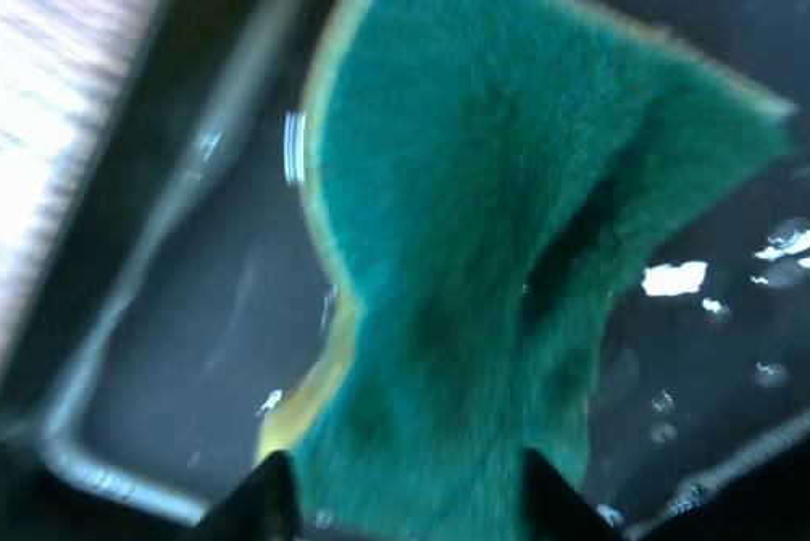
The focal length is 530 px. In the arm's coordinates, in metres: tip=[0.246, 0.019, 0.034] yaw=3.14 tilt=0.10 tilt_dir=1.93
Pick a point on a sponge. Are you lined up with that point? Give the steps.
Sponge: at (530, 134)
Going straight down, the gripper lands at: (401, 426)
Error right in the picture ≈ 0.021 m
Error up in the picture ≈ 0.056 m
Picture right, in the arm's axes = (cos(yaw), sin(yaw)) = (cos(3.14), sin(3.14)) = (-1.000, 0.002)
Picture up, in the arm's axes = (-sin(yaw), cos(yaw)) = (-0.002, -1.000)
Move = error right × picture right + error up × picture up = 0.021 × (-1.000, 0.002) + 0.056 × (-0.002, -1.000) = (-0.021, -0.056) m
Goal = tip + move = (0.246, 0.019) + (-0.021, -0.056) = (0.225, -0.037) m
Length of the move = √((-0.021)² + (-0.056)²) = 0.060 m
Lined up (within 0.02 m)? 0.060 ≥ 0.02, so no
